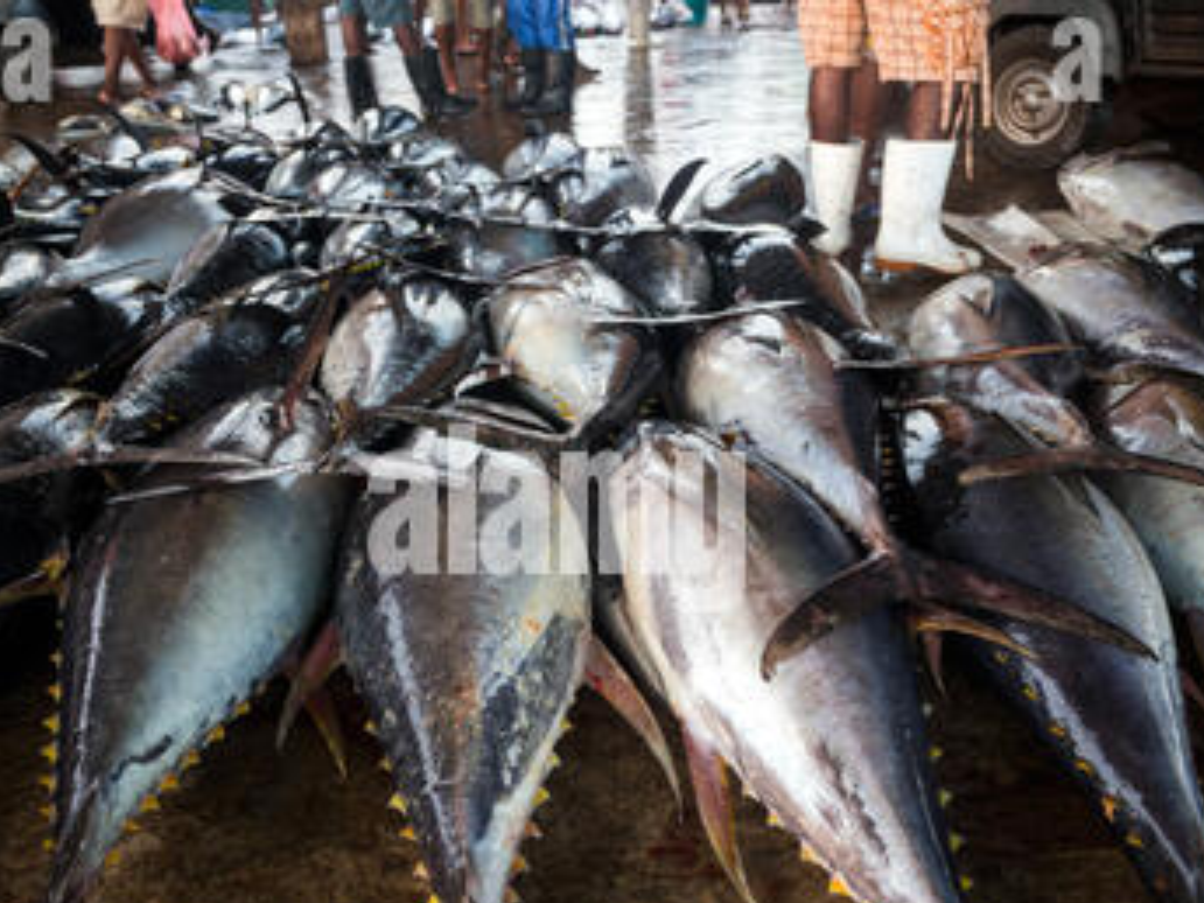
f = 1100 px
How far away from the viewer does the white rubber boot seen at x=918, y=211 sit?
3.02 m
Which is closer: the tuna fish seen at x=1100, y=687, the vehicle wheel?
the tuna fish
Could you tell me whether the vehicle wheel would fit into a gap 0.24 m wide? (yes/no)
no
In the real world, how long is the white rubber boot seen at x=918, y=211?
0.35 m
